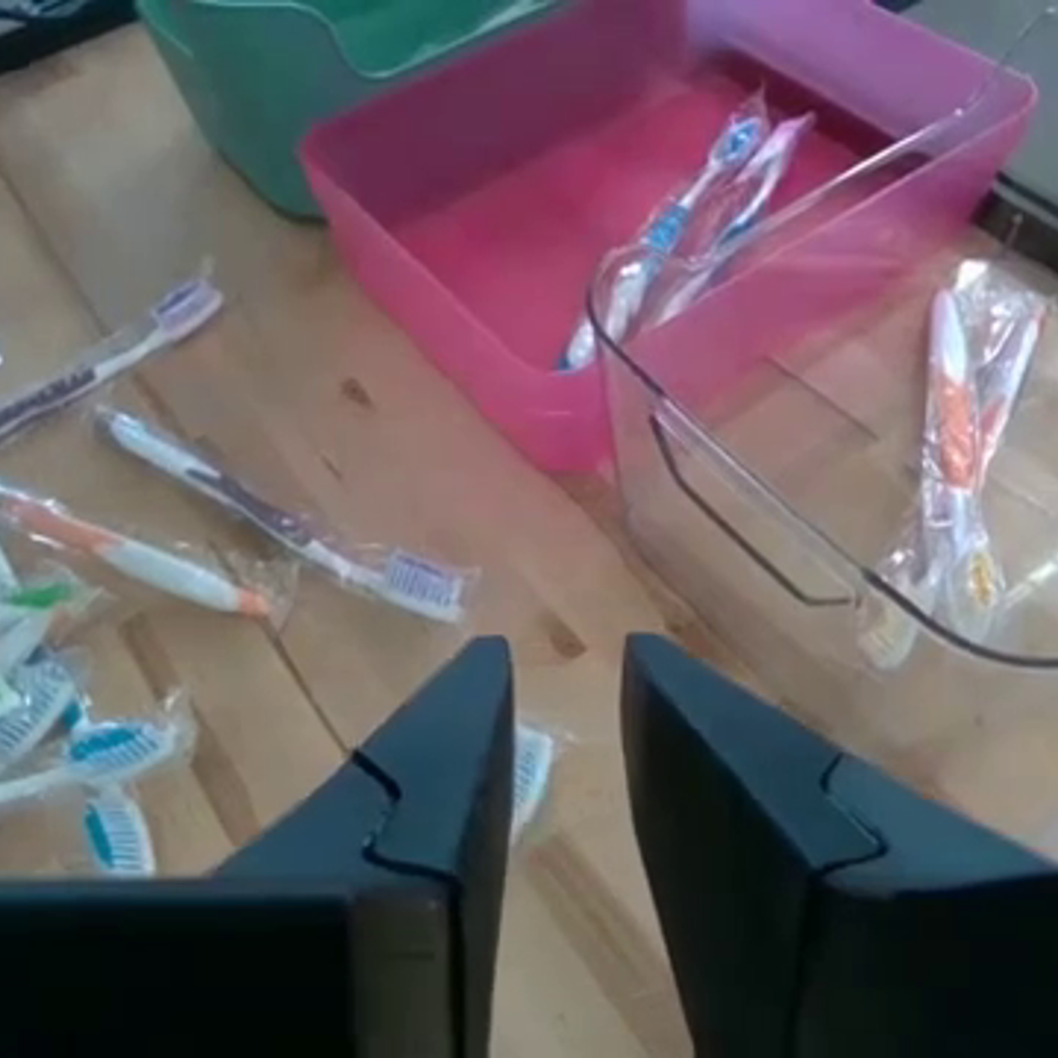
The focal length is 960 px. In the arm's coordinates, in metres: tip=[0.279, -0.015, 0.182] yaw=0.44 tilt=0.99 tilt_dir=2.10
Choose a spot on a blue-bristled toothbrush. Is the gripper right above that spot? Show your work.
Blue-bristled toothbrush: at (119, 750)
Spot straight below the gripper: (629, 992)
Error right in the image ≈ -0.158 m
Error up in the image ≈ 0.071 m
Image right, in the arm's axes = (cos(yaw), sin(yaw)) = (cos(0.44), sin(0.44)) = (0.905, 0.426)
Image up, in the arm's axes = (-sin(yaw), cos(yaw)) = (-0.426, 0.905)
Move = error right * image right + error up * image up = -0.158 * (0.905, 0.426) + 0.071 * (-0.426, 0.905) = (-0.173, -0.003) m
Goal = tip + move = (0.279, -0.015) + (-0.173, -0.003) = (0.106, -0.018) m
Length of the move = sqrt((-0.173)^2 + (-0.003)^2) = 0.173 m
Lined up (within 0.02 m)? 0.173 >= 0.02, so no
